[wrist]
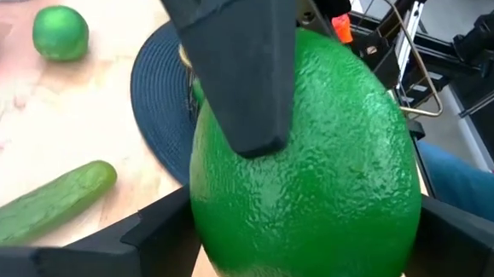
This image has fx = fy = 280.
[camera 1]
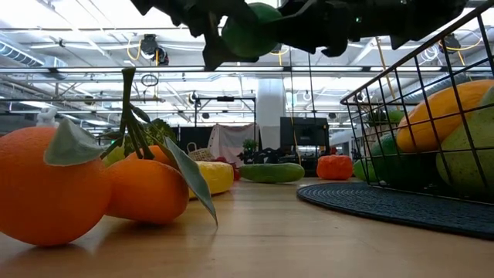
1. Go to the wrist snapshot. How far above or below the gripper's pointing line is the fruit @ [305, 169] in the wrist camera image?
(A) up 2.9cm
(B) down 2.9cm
(A)
